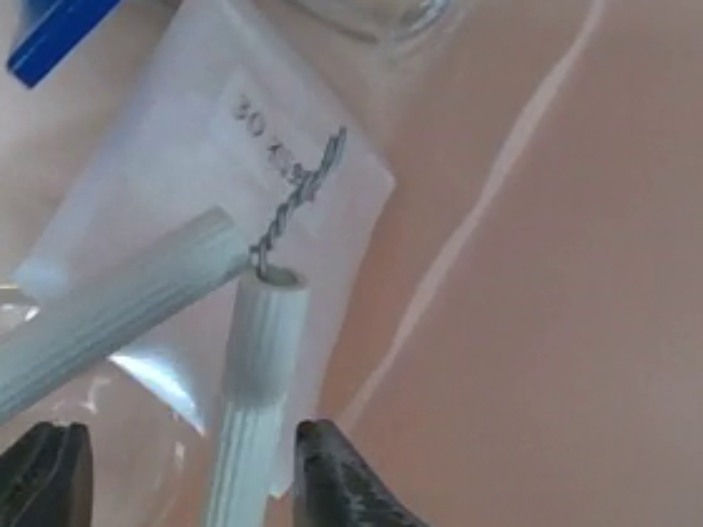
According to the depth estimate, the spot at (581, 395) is 18 centimeters from the camera.
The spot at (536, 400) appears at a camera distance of 18 centimeters.
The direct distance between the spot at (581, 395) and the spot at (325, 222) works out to 7 centimeters.
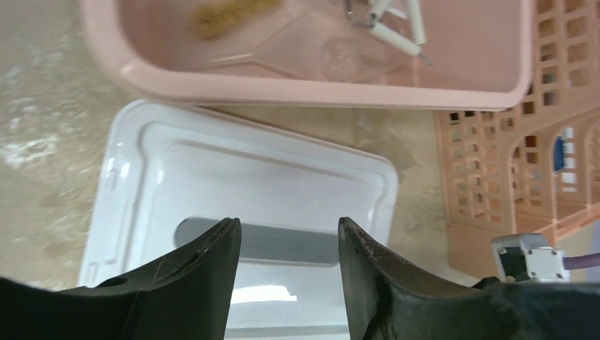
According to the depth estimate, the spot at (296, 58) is 30 centimeters from the camera.
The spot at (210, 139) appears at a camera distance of 28 centimeters.
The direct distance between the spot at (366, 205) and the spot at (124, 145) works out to 25 centimeters.
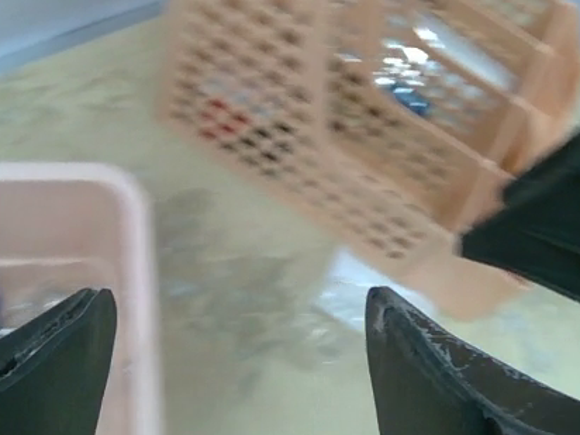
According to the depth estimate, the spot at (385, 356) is 13 centimeters from the camera.
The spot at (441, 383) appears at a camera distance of 9 centimeters.
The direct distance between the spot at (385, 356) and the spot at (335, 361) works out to 35 centimeters.
